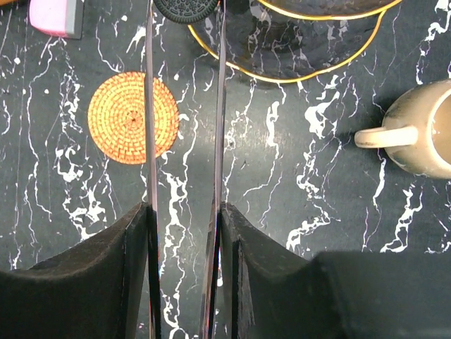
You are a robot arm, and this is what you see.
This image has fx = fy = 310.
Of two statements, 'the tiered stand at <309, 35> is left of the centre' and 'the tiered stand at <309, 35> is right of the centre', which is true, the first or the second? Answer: the second
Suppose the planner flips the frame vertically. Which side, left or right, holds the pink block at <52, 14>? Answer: left
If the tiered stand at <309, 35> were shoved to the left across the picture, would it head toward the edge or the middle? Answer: the middle
